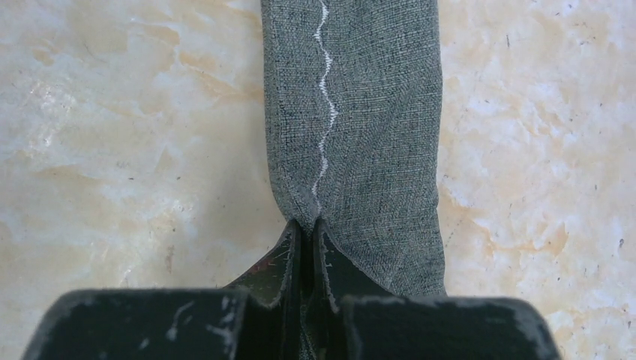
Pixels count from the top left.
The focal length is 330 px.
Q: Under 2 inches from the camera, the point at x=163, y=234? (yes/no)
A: No.
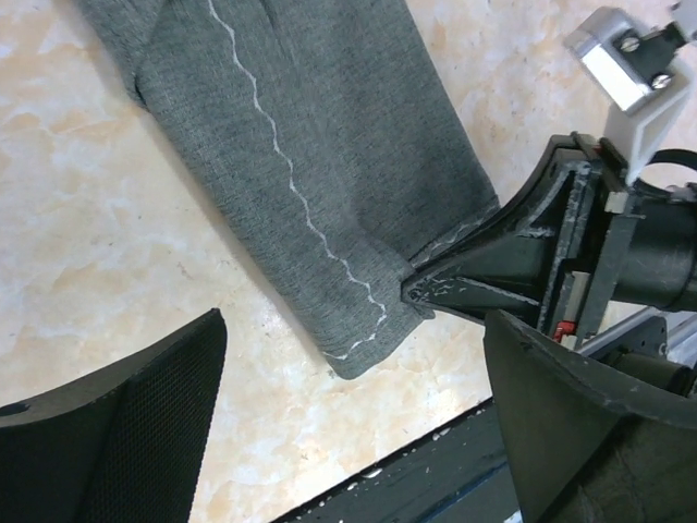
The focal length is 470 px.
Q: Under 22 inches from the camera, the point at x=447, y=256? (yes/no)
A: Yes.
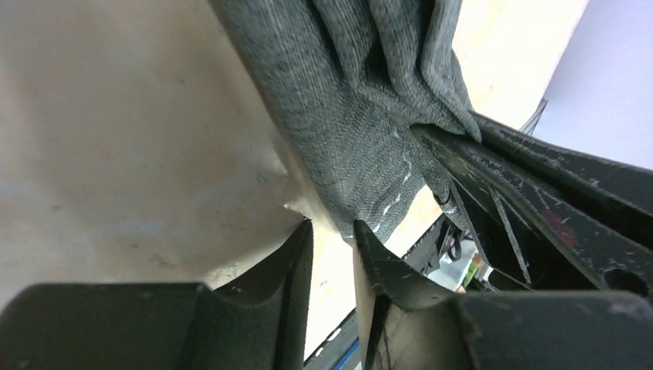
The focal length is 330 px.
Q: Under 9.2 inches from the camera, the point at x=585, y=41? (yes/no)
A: No.
